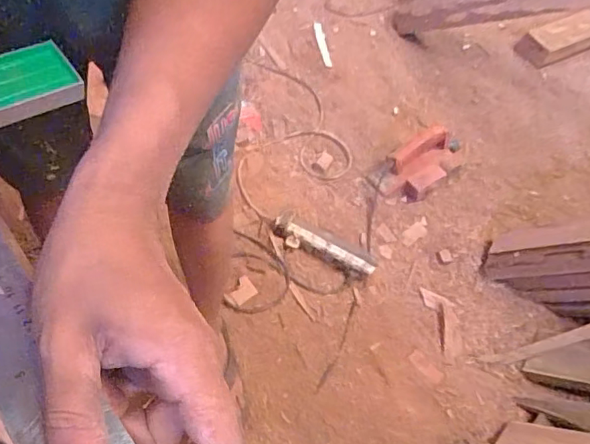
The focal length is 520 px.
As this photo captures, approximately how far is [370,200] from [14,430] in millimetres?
1350

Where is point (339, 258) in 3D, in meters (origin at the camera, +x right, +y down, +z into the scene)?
(0.095, 0.093, 1.276)

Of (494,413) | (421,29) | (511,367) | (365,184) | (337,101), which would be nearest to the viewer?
(494,413)

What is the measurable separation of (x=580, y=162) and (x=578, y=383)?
0.916 metres

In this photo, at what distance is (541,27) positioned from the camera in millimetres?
2275

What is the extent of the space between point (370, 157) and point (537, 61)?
98.8 centimetres

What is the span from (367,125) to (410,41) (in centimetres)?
58.0

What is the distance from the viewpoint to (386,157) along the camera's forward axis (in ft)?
5.203

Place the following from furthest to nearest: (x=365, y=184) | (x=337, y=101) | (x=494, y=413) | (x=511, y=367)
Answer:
(x=337, y=101)
(x=365, y=184)
(x=511, y=367)
(x=494, y=413)

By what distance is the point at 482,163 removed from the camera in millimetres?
1821

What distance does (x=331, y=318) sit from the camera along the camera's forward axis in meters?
1.200

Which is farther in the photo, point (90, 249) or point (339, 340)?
point (339, 340)

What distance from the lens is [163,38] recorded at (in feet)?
0.873

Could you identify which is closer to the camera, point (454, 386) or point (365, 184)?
point (454, 386)

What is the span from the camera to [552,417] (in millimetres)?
1131

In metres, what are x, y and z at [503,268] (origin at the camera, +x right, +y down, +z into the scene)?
(0.502, 0.130, 1.431)

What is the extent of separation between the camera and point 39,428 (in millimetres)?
181

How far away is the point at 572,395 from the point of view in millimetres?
1238

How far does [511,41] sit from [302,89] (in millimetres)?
986

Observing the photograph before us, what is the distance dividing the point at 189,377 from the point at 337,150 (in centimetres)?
146.9

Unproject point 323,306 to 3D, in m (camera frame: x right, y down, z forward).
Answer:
(0.056, 0.196, 1.207)

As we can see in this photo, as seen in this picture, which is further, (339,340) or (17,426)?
(339,340)

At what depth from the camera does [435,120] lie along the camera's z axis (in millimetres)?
1910
